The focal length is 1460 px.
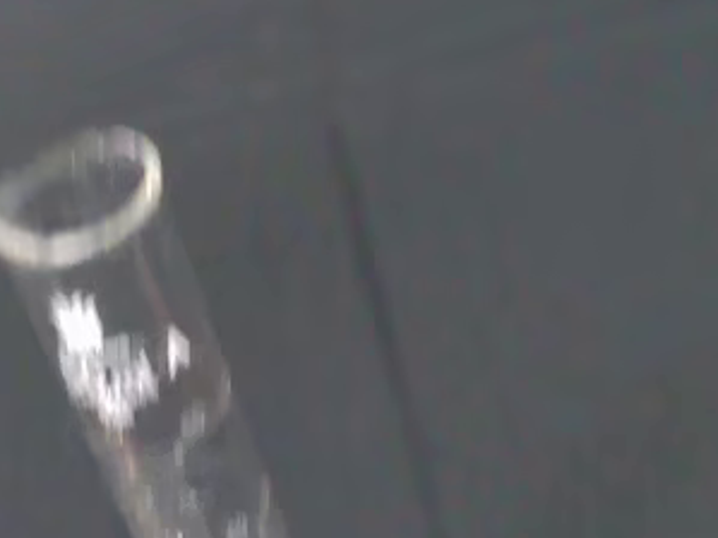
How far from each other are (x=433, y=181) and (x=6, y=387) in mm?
167

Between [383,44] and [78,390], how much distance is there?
1.254 ft

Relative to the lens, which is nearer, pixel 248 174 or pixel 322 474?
pixel 322 474

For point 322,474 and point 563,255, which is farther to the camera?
point 563,255

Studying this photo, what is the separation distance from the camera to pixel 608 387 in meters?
0.439

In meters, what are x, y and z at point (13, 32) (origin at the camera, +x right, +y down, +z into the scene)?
(-0.161, -0.110, 0.670)

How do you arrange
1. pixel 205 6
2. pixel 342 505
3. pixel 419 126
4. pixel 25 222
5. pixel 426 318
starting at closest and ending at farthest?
1. pixel 25 222
2. pixel 342 505
3. pixel 426 318
4. pixel 419 126
5. pixel 205 6

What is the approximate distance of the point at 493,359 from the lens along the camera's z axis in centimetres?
45.7

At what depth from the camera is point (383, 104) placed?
22.34 inches

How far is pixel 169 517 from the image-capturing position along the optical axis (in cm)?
25.8

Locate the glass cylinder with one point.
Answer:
[176, 481]

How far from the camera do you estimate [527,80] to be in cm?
56.1

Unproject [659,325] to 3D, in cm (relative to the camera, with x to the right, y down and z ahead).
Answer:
(9.0, 1.7, 45.4)

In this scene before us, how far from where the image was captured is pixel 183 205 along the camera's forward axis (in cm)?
54.5

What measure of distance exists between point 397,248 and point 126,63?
18.9 centimetres

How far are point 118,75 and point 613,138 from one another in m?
0.219

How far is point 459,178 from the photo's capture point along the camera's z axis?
0.525 metres

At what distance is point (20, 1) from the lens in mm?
692
